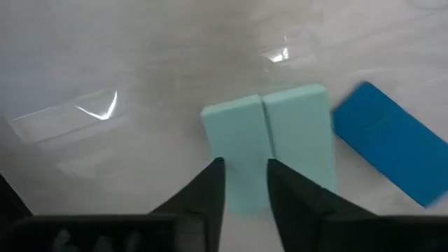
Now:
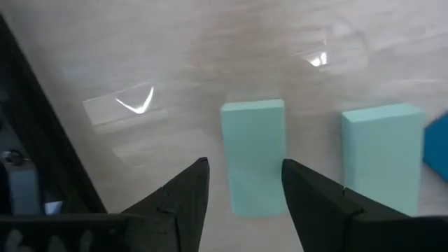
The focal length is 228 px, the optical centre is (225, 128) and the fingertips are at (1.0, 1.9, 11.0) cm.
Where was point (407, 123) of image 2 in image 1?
[314, 101]
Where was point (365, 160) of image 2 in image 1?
[285, 138]
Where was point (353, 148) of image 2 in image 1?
[274, 127]
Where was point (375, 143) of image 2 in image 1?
[292, 121]
